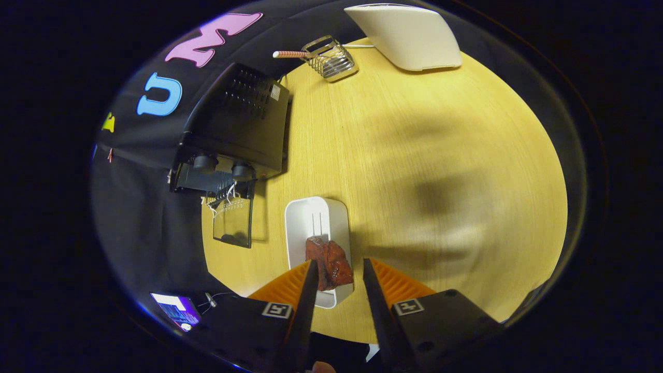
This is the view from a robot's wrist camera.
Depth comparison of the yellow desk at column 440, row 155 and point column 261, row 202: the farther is point column 261, row 202.
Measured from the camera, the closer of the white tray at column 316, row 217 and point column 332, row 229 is point column 332, row 229.
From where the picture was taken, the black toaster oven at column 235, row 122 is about 20.3 cm away.
